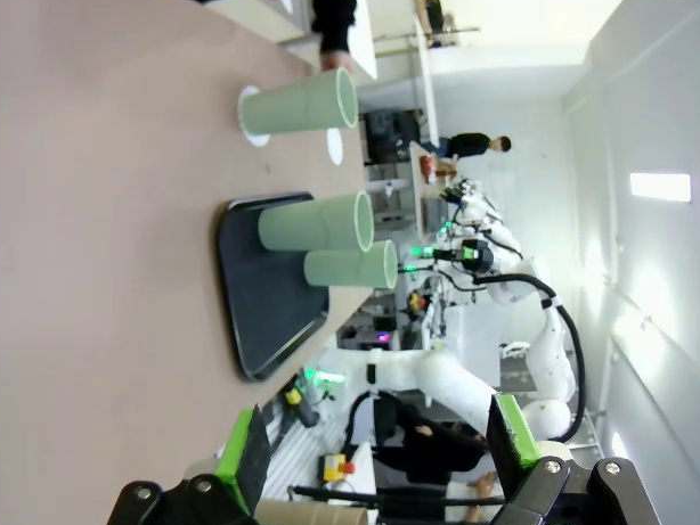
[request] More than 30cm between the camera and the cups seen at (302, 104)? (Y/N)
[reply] Y
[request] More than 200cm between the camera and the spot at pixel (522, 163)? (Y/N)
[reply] Y
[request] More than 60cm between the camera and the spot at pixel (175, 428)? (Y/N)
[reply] N
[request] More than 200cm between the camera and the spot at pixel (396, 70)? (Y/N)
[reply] Y
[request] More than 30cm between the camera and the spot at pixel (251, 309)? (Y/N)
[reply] Y
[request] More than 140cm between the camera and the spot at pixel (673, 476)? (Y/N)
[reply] Y
